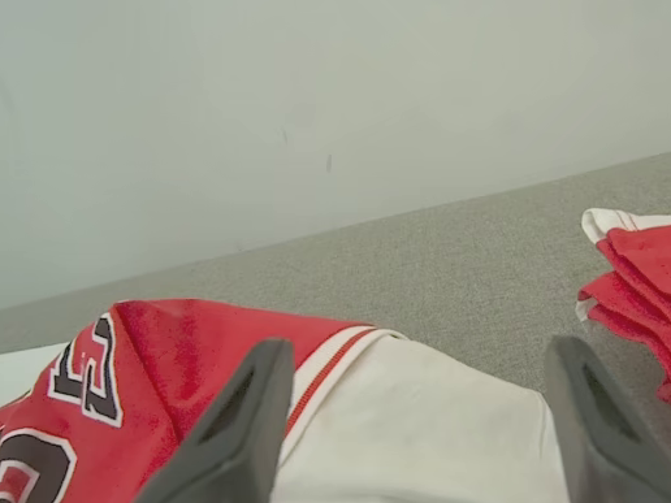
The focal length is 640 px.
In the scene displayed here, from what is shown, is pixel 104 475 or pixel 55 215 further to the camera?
pixel 55 215

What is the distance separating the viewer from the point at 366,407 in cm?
21.7

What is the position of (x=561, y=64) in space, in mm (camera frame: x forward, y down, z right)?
(553, -168, 201)

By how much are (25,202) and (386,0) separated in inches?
15.35

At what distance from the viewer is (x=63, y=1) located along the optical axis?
1.855 ft

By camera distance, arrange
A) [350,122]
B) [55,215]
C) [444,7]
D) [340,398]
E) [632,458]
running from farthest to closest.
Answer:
1. [55,215]
2. [350,122]
3. [444,7]
4. [340,398]
5. [632,458]

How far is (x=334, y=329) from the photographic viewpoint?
233mm

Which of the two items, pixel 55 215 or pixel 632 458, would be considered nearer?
pixel 632 458

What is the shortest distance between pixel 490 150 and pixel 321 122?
6.28 inches

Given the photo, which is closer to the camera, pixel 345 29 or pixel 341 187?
pixel 345 29

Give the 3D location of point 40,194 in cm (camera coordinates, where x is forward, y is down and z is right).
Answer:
(65.3, -5.3, -27.5)

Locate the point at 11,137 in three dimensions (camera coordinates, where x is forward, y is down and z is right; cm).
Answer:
(62.6, -10.2, -28.8)

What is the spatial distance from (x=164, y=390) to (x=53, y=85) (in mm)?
455

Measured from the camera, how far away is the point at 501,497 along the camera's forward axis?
0.203 metres

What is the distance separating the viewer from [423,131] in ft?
1.945

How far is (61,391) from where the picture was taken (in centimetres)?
25.8

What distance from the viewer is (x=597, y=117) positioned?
57.3 centimetres

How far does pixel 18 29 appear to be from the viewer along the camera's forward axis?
0.579 metres

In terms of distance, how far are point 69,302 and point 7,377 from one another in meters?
0.097

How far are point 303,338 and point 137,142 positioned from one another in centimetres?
43.9

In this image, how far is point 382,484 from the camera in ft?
0.676

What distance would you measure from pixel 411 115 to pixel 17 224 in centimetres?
39.7

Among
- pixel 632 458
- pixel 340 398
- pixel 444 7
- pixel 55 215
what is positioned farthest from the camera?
pixel 55 215
